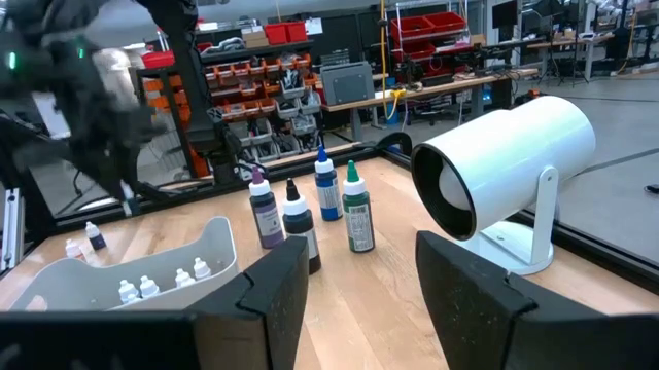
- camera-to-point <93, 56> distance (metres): 0.40
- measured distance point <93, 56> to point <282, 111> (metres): 1.97
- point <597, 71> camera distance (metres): 4.14
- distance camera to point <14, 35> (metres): 0.33
